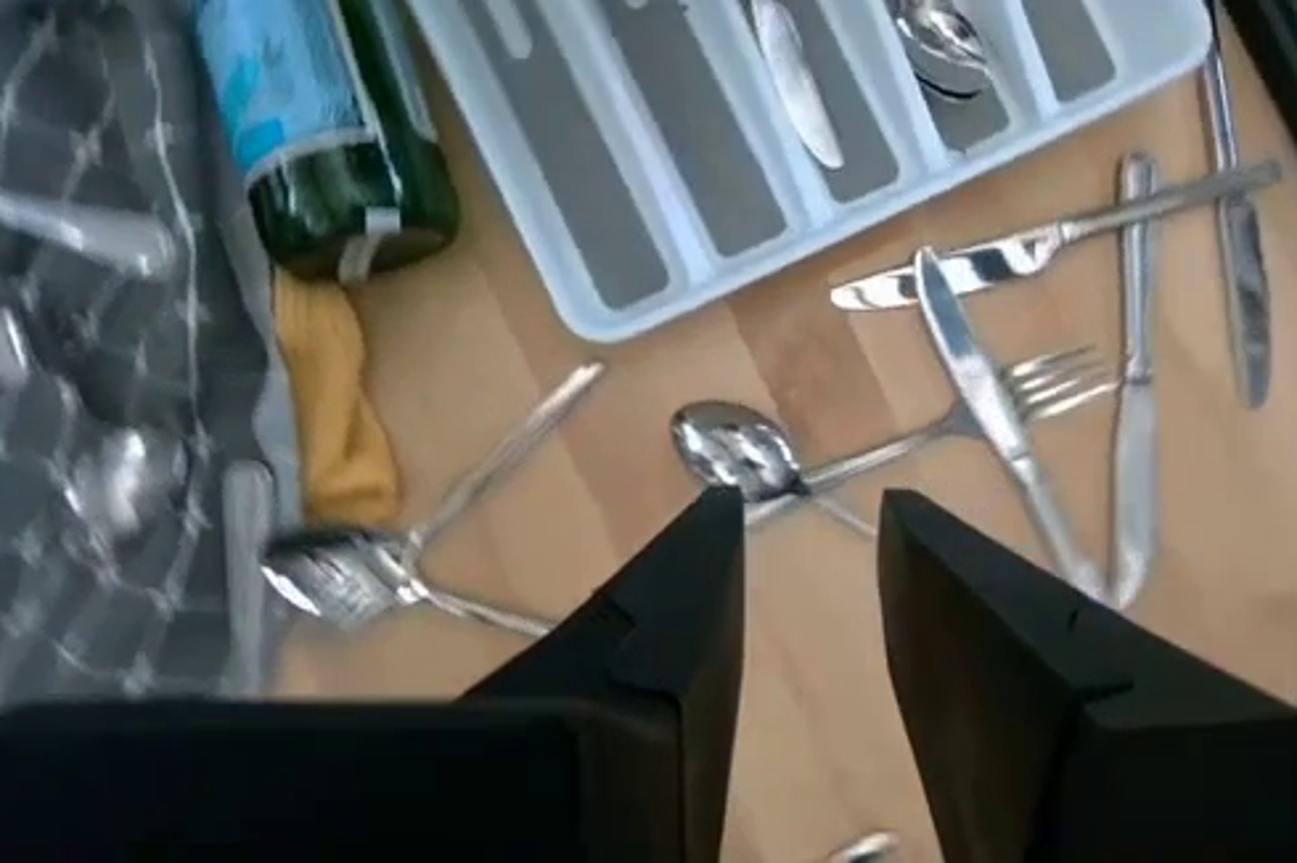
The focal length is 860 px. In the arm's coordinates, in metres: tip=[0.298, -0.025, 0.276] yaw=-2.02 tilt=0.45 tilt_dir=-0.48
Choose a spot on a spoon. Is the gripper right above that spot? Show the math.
Spoon: at (729, 440)
Spot straight below the gripper: (747, 482)
Offset right in the picture ~ -0.008 m
Offset up in the picture ~ 0.019 m
Picture right, in the arm's axes = (cos(yaw), sin(yaw)) = (cos(-2.02), sin(-2.02)) = (-0.434, -0.901)
Picture up, in the arm's axes = (-sin(yaw), cos(yaw)) = (0.901, -0.434)
Move = offset right * picture right + offset up * picture up = -0.008 * (-0.434, -0.901) + 0.019 * (0.901, -0.434) = (0.021, -0.001) m
Goal = tip + move = (0.298, -0.025) + (0.021, -0.001) = (0.319, -0.026) m
Distance to move = sqrt(0.021**2 + (-0.001)**2) = 0.021 m
Lined up (within 0.02 m)? 0.021 >= 0.02, so no
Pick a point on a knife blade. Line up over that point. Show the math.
Knife blade: at (1136, 414)
Spot straight below the gripper: (747, 482)
Offset right in the picture ~ 0.188 m
Offset up in the picture ~ 0.032 m
Picture right, in the arm's axes = (cos(yaw), sin(yaw)) = (cos(-2.02), sin(-2.02)) = (-0.434, -0.901)
Picture up, in the arm's axes = (-sin(yaw), cos(yaw)) = (0.901, -0.434)
Move = offset right * picture right + offset up * picture up = 0.188 * (-0.434, -0.901) + 0.032 * (0.901, -0.434) = (-0.053, -0.183) m
Goal = tip + move = (0.298, -0.025) + (-0.053, -0.183) = (0.245, -0.208) m
Distance to move = sqrt((-0.053)**2 + (-0.183)**2) = 0.191 m
Lined up before moving (within 0.02 m)? 0.191 >= 0.02, so no
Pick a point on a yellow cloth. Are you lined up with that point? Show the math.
Yellow cloth: at (353, 491)
Spot straight below the gripper: (747, 482)
Offset right in the picture ~ -0.170 m
Offset up in the picture ~ -0.003 m
Picture right, in the arm's axes = (cos(yaw), sin(yaw)) = (cos(-2.02), sin(-2.02)) = (-0.434, -0.901)
Picture up, in the arm's axes = (-sin(yaw), cos(yaw)) = (0.901, -0.434)
Move = offset right * picture right + offset up * picture up = -0.170 * (-0.434, -0.901) + (-0.003) * (0.901, -0.434) = (0.071, 0.154) m
Goal = tip + move = (0.298, -0.025) + (0.071, 0.154) = (0.369, 0.129) m
Distance to move = sqrt(0.071**2 + 0.154**2) = 0.170 m
Lined up (within 0.02 m)? 0.170 >= 0.02, so no
